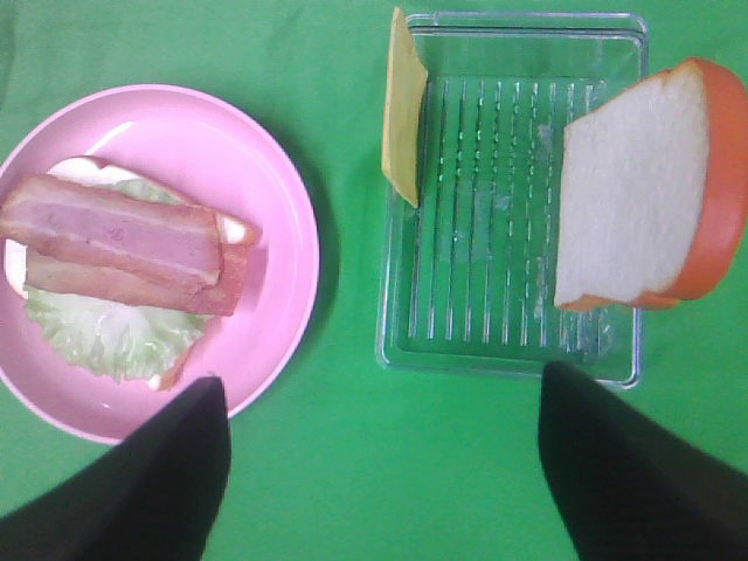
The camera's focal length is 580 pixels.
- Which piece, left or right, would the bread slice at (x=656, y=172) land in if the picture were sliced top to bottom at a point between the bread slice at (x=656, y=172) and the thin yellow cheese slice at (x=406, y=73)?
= right
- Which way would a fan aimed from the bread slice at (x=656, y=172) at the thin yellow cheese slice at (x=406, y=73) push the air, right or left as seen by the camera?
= left
